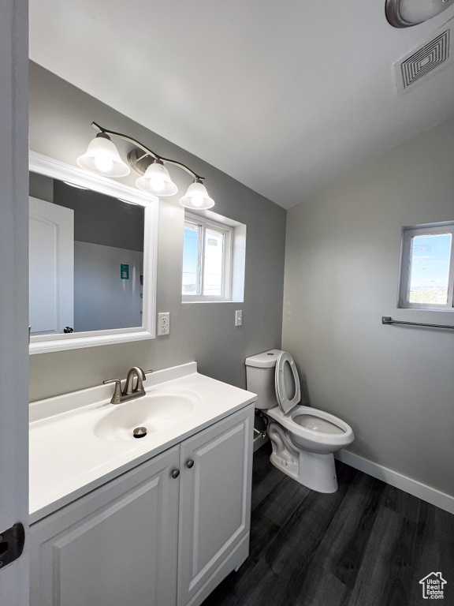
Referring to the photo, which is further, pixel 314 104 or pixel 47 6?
pixel 314 104

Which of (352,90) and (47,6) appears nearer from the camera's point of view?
(47,6)

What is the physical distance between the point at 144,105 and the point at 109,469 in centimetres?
140

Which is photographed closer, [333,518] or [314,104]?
[314,104]

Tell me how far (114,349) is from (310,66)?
1.54 meters

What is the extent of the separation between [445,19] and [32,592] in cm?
229

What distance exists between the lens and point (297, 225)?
2156 mm

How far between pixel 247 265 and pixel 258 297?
295mm

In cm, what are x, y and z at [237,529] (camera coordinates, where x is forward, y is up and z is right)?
(114, -106, 5)

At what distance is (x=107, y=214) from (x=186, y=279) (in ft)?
1.95

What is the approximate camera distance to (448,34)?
3.38 ft

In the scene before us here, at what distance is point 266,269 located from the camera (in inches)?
79.4

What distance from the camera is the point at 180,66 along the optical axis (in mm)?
971

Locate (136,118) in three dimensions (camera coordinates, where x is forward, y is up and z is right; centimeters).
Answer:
(112, 85, -42)

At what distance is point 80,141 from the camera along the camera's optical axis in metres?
0.99

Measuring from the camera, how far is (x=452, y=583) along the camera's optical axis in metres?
1.14

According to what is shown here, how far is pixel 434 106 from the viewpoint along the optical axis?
140 cm

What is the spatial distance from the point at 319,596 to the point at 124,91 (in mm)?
2354

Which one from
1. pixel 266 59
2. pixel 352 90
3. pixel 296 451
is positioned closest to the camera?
pixel 266 59

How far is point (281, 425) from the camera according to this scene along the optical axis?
1.83m

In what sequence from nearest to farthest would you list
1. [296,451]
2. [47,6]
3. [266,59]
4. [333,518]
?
1. [47,6]
2. [266,59]
3. [333,518]
4. [296,451]

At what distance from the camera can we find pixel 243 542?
1178mm

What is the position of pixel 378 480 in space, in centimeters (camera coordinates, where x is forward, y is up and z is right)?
(178, -130, 112)
